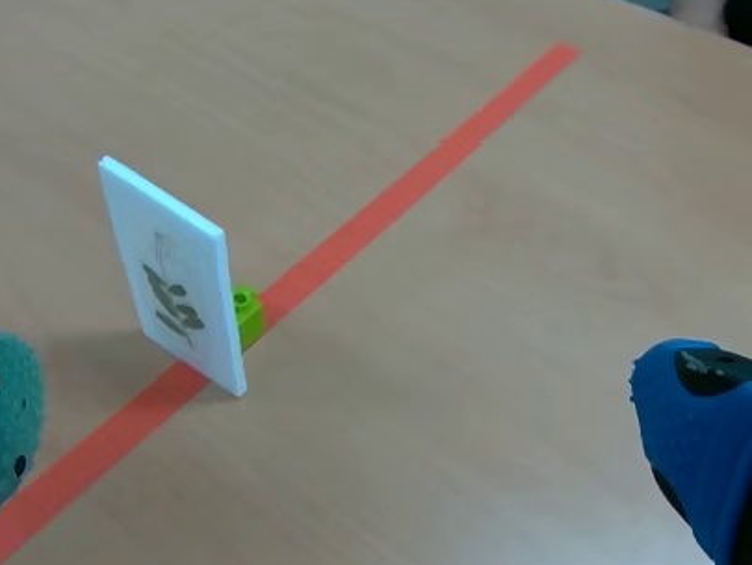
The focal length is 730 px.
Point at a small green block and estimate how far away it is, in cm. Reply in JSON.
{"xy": [249, 309], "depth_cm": 34.2}
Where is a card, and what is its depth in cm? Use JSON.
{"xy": [175, 257], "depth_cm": 28.5}
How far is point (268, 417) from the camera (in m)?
0.332
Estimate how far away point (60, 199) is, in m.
0.411
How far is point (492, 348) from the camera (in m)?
0.365
